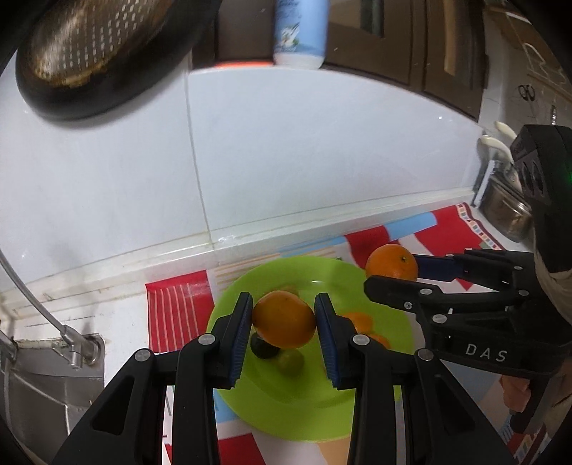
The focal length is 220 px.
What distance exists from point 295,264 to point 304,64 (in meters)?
0.24

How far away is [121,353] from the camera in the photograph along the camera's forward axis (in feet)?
0.60

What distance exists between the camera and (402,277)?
131 mm

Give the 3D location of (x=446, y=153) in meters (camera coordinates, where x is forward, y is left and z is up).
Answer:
(0.328, -0.333, 0.181)

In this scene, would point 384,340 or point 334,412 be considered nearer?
point 334,412

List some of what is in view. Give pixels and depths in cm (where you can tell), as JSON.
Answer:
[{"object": "sink", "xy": [46, 390]}, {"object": "green plate", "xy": [286, 411], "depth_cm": 15.0}, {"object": "steel pot", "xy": [508, 215]}, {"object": "dark round fruit", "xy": [264, 348], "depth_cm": 18.4}]

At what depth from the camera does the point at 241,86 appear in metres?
0.17

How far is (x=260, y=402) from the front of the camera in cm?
15.4

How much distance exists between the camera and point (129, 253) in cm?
22.8

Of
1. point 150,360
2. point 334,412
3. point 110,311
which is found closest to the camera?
point 150,360

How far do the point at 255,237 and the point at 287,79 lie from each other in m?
0.19

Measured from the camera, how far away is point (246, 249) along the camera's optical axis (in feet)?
0.91

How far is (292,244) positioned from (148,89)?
25.5 cm

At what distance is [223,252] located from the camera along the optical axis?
0.27 m

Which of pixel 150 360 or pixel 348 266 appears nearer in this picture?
pixel 150 360

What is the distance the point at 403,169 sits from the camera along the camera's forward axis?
0.31 metres

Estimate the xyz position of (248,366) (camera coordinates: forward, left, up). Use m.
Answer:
(0.184, 0.033, -0.118)

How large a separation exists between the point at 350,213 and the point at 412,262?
0.646ft
